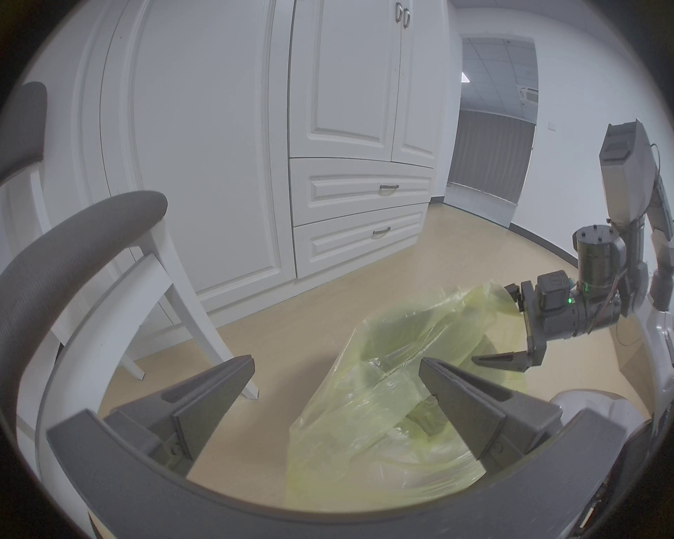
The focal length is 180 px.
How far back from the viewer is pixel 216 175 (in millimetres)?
312

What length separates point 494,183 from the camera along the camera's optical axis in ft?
13.642

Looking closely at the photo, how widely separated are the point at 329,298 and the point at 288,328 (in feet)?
0.611

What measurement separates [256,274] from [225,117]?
1.296 feet

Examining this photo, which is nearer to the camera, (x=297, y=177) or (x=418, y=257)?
(x=297, y=177)

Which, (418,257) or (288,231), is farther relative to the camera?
(418,257)

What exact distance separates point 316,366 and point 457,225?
5.534 feet

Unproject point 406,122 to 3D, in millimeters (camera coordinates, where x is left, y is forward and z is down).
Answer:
(-262, 540, -552)

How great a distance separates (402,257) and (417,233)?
0.734ft

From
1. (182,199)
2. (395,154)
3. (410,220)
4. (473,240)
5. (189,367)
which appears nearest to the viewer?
(182,199)

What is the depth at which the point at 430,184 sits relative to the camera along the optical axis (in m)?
0.826

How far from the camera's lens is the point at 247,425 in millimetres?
294

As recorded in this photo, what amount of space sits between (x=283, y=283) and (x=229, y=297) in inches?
6.89

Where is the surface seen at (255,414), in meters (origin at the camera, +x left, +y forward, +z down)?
(0.182, 0.317, 0.322)

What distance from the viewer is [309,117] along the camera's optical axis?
359 mm

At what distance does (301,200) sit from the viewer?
1.534 feet

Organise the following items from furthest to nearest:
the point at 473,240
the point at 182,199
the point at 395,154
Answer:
the point at 473,240
the point at 395,154
the point at 182,199

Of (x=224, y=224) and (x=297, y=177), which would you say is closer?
(x=224, y=224)

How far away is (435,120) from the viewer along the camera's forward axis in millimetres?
622

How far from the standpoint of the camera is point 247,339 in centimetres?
48.3

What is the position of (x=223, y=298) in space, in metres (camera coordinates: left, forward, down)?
(0.317, 0.454, 0.079)

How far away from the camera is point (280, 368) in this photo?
1.379 ft

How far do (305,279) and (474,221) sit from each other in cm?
200.5
